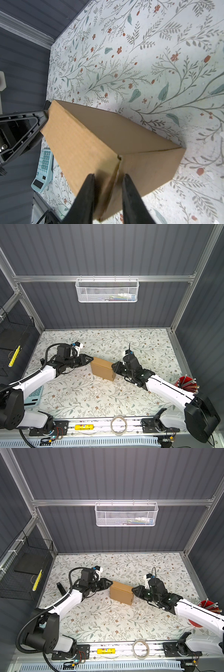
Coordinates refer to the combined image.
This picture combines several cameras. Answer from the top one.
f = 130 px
Question: Which way should the end effector shift to line up with the box at pixel [91, 139], left or right?
[A] left [B] right
Answer: [A] left

Question: What is the depth gap between the gripper fingertips and the box at pixel [91, 139], along the approach direction only?
[A] 3.8 cm [B] 5.7 cm [C] 2.6 cm
Answer: [C] 2.6 cm

Question: How far should the fingers shift up or down, in the wrist frame, to be in line with the box at pixel [91, 139]?
Answer: Up by 1.6 cm.

